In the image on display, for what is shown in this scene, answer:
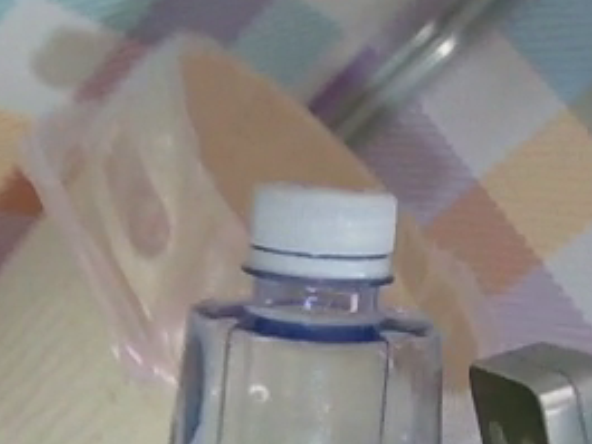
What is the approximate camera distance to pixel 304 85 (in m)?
0.755

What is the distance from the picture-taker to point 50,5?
551 millimetres

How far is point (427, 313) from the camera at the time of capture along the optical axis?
1.952 ft

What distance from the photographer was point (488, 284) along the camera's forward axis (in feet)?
2.377

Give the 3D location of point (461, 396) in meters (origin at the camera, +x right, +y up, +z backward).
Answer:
(0.092, -0.098, -0.495)

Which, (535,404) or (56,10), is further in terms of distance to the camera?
(56,10)

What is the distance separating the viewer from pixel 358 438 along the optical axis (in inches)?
7.49

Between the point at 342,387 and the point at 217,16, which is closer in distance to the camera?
the point at 342,387

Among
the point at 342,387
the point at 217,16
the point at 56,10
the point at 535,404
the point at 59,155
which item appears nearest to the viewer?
the point at 342,387

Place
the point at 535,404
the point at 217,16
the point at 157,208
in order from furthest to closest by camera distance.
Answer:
the point at 217,16 > the point at 157,208 > the point at 535,404

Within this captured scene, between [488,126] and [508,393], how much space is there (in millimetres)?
550

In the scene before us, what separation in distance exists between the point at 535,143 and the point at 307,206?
577mm

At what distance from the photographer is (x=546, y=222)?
27.95 inches

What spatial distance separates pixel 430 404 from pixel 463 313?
0.382m

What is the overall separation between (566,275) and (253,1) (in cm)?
31.5

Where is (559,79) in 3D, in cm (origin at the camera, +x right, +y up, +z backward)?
(20.7, 11.1, -72.5)

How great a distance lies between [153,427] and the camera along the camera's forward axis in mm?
435

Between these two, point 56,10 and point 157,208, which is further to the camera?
point 56,10

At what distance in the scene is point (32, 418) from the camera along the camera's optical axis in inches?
18.14

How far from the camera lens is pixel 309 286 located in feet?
0.614

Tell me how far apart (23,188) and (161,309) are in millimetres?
306

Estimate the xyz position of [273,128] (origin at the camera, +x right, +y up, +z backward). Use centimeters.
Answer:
(-1.7, 6.4, -62.3)

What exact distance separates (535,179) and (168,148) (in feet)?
1.295
